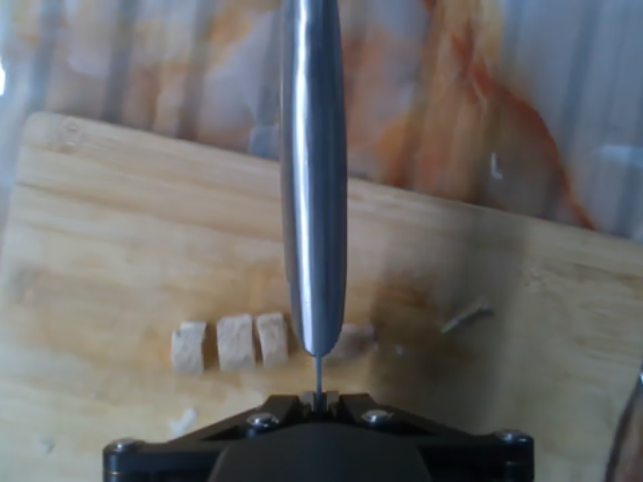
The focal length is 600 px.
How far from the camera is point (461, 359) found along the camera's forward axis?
12.40 inches

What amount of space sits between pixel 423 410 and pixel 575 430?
0.080m

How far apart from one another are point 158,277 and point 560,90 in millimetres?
233

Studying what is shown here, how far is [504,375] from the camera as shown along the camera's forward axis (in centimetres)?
31.5

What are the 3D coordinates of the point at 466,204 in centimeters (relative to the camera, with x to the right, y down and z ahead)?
(7.5, -1.9, 31.1)

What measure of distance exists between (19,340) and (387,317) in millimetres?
190

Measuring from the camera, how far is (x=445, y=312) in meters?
0.313

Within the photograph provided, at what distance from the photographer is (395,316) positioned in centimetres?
31.4

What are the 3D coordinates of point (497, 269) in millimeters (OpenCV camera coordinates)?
(91, 15, 312)

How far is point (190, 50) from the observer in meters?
0.321

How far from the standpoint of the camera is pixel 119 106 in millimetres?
323

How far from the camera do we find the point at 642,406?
1.070 ft

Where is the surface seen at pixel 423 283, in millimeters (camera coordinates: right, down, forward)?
(53, 22, 312)

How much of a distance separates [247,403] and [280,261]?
0.076m

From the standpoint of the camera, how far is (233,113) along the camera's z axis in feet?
1.059

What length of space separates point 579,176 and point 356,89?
128mm

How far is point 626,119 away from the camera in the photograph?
1.055ft
